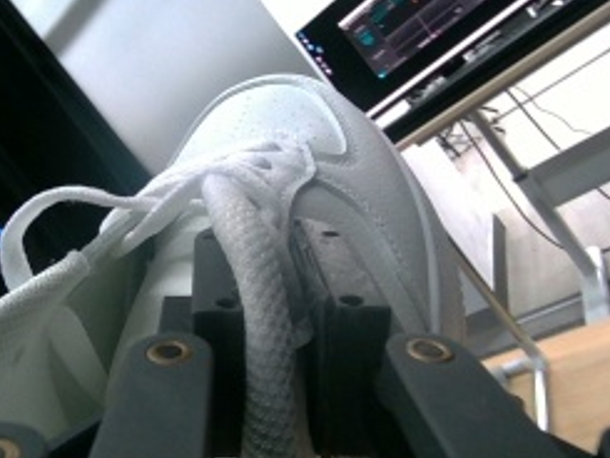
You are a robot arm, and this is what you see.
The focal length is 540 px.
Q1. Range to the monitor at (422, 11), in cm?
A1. The monitor at (422, 11) sits about 161.8 cm away.

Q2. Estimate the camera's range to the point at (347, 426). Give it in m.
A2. Looks like 0.082 m.

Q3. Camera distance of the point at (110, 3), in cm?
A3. Its depth is about 181.1 cm.

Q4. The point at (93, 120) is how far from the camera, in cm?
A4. 184.3 cm from the camera.

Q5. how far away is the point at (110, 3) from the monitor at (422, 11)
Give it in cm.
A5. roughly 103.6 cm

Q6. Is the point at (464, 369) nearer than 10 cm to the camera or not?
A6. Yes

